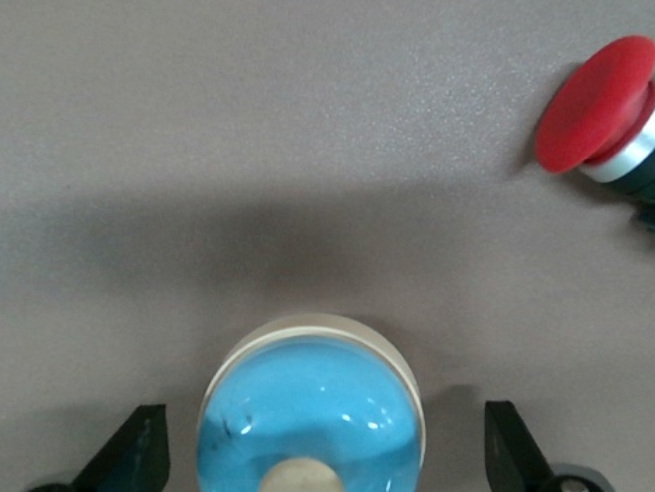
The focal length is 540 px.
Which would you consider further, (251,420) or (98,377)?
(98,377)

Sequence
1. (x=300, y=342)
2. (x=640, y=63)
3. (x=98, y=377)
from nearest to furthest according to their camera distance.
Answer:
1. (x=640, y=63)
2. (x=300, y=342)
3. (x=98, y=377)

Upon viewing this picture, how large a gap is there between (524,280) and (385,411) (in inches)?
2.22

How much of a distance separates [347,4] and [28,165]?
10.1 centimetres

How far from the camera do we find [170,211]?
0.16 meters

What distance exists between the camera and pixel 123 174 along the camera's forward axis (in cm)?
15.5

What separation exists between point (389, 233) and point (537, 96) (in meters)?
0.06

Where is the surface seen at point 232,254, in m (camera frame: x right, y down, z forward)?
(-0.027, 0.002, 0.157)

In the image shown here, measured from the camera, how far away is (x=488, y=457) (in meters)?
0.14

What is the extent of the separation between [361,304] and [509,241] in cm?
4.6

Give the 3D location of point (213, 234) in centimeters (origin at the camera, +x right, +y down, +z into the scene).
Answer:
(-3.2, -0.3, 15.6)

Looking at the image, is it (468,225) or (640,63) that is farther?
(468,225)

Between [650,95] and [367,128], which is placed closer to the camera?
[650,95]

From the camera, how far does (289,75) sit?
14.9 centimetres

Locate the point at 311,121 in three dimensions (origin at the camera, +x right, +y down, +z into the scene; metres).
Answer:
(-0.004, -0.035, 0.150)

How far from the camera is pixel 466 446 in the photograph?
161mm

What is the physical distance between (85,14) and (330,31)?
2.69 inches

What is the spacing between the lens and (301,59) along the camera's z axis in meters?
0.15

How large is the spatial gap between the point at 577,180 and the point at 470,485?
96mm

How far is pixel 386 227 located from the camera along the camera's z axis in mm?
153

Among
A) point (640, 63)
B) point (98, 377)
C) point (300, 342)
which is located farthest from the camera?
point (98, 377)

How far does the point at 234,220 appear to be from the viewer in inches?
6.12

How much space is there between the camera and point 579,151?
4.72 inches
